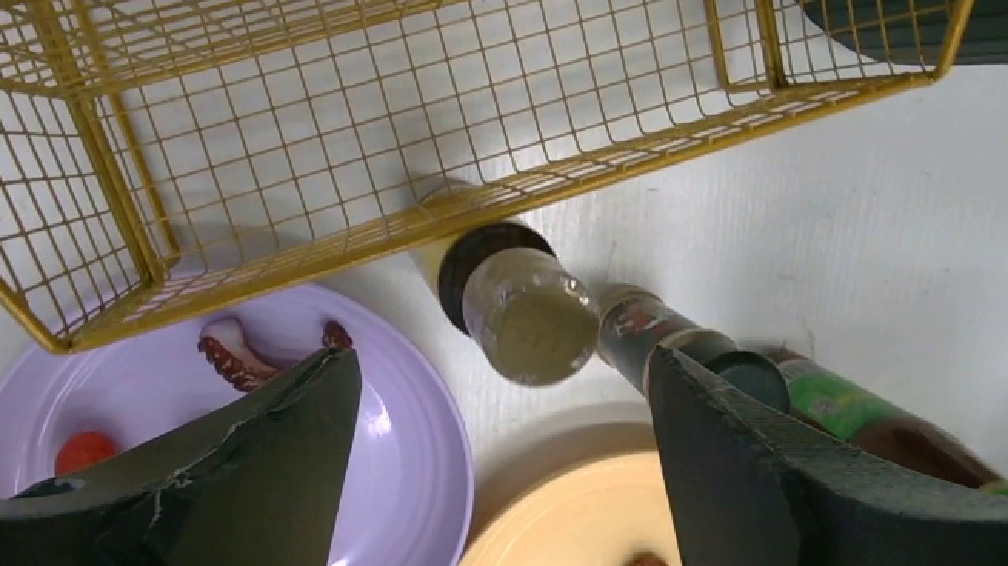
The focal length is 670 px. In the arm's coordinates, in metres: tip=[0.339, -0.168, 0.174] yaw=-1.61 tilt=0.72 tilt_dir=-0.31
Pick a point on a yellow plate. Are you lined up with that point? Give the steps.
Yellow plate: at (542, 562)
Spot straight below the gripper: (502, 363)
Error right in the picture ≈ 0.054 m
Error up in the picture ≈ -0.156 m
Picture right, in the arm's axes = (cos(yaw), sin(yaw)) = (cos(-1.61), sin(-1.61)) = (-0.039, -0.999)
Picture up, in the arm's axes = (-sin(yaw), cos(yaw)) = (0.999, -0.039)
Move = error right * picture right + error up * picture up = 0.054 * (-0.039, -0.999) + (-0.156) * (0.999, -0.039) = (-0.158, -0.048) m
New position = tip + move = (0.339, -0.168) + (-0.158, -0.048) = (0.181, -0.216) m
Distance to move = sqrt((-0.158)^2 + (-0.048)^2) = 0.165 m
Lined up (within 0.02 m)? 0.165 >= 0.02, so no
